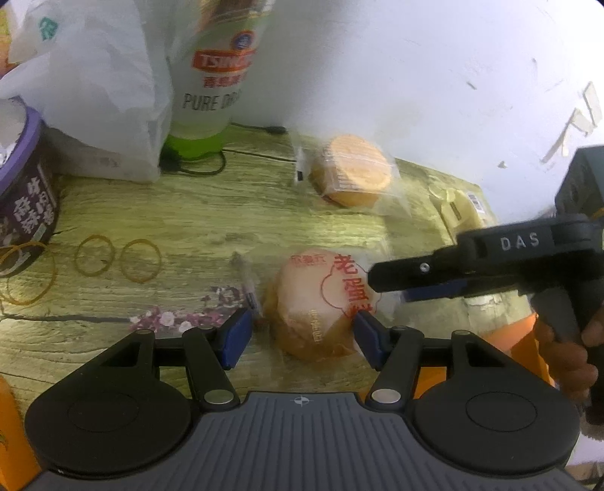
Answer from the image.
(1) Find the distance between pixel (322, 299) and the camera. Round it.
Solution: About 14 cm.
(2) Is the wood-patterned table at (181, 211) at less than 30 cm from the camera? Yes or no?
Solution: yes
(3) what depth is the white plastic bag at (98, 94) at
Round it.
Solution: 10 cm.
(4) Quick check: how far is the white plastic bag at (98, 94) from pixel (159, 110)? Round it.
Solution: I'd say 4 cm.
